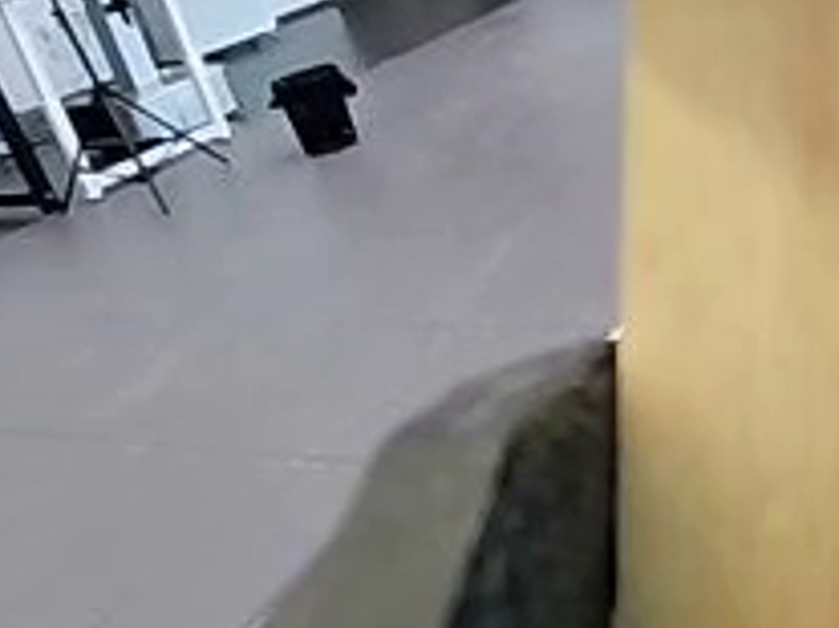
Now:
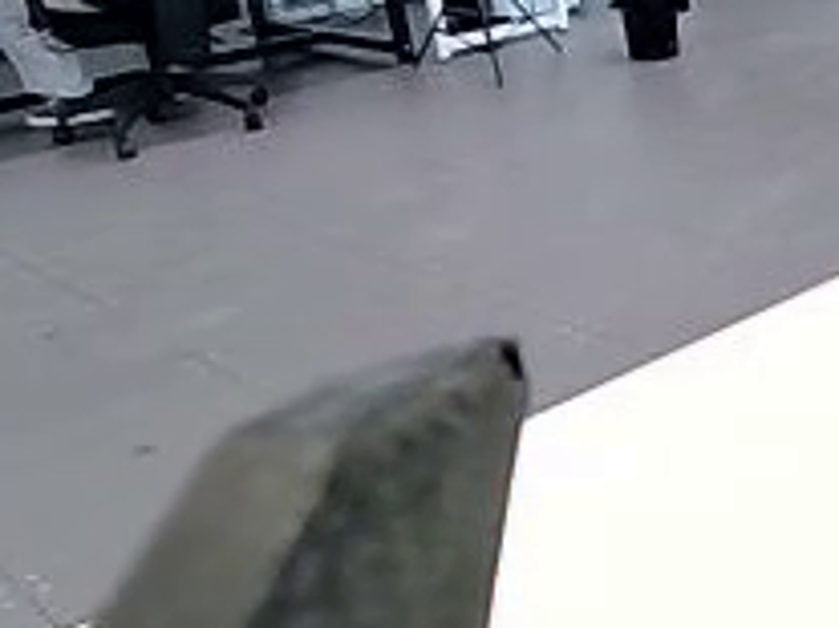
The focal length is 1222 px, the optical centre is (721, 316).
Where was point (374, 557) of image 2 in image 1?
on the gripper
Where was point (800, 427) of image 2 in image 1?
hidden
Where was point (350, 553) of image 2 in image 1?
on the gripper
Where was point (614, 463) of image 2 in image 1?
out of view
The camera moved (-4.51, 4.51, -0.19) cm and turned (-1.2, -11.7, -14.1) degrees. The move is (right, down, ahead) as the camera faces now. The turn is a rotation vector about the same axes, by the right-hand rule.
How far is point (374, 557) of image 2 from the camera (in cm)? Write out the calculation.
In image 1: it moves with the camera, so can't triangulate
Estimated depth: about 7.1 cm
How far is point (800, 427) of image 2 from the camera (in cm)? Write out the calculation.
In image 1: hidden, so can't triangulate
Estimated depth: about 50.4 cm
